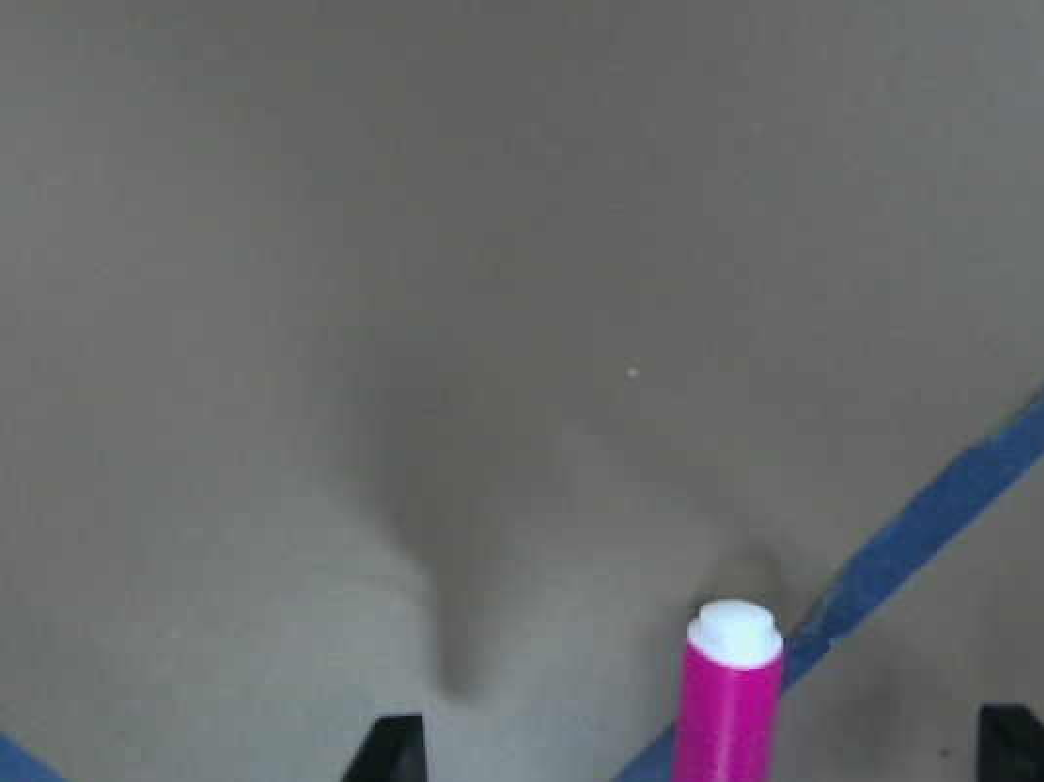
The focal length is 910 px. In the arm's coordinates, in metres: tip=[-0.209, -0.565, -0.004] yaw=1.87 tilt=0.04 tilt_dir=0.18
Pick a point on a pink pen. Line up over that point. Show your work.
Pink pen: pixel (721, 745)
Going straight down, the gripper lands at: (695, 730)
Offset right in the picture ≈ 0.003 m
Offset up in the picture ≈ 0.006 m
Picture right, in the arm's axes = (cos(yaw), sin(yaw)) = (cos(1.87), sin(1.87)) = (-0.295, 0.956)
Picture up, in the arm's axes = (-sin(yaw), cos(yaw)) = (-0.956, -0.295)
Move = offset right * picture right + offset up * picture up = 0.003 * (-0.295, 0.956) + 0.006 * (-0.956, -0.295) = (-0.007, 0.001) m
New position = tip + move = (-0.209, -0.565) + (-0.007, 0.001) = (-0.216, -0.564) m
Length of the move = sqrt((-0.007)^2 + 0.001^2) = 0.007 m
Lined up before the move (within 0.02 m)? 0.007 < 0.02, so yes
